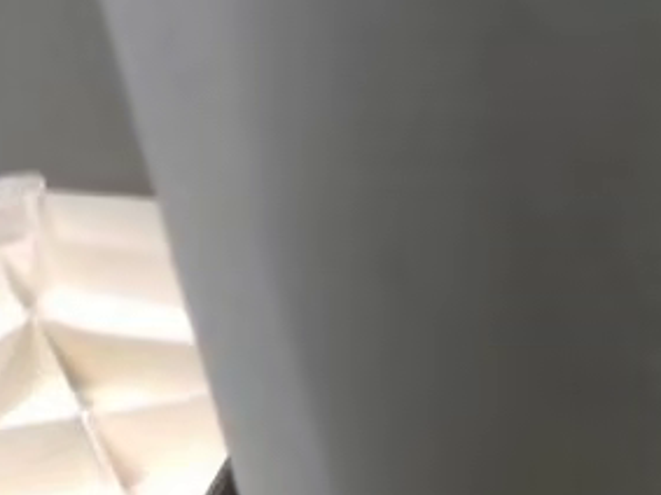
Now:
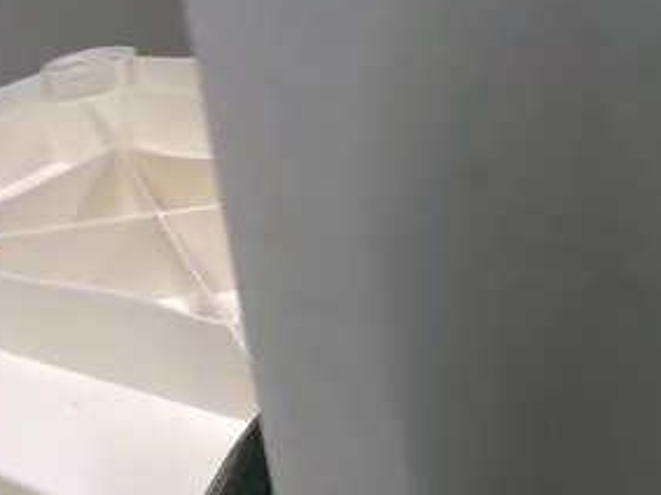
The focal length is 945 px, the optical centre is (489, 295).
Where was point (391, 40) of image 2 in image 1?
out of view
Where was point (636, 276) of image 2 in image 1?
out of view
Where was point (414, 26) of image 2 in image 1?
out of view
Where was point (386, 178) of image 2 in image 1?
out of view
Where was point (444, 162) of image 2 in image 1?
out of view
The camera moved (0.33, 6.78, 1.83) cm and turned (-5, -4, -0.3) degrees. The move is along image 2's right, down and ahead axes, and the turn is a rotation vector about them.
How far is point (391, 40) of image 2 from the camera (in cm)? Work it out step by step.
In image 1: out of view, so can't triangulate
Depth by eye ~ 5.0 cm
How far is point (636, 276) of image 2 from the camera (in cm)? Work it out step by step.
In image 1: out of view, so can't triangulate
Depth by eye ~ 5.2 cm
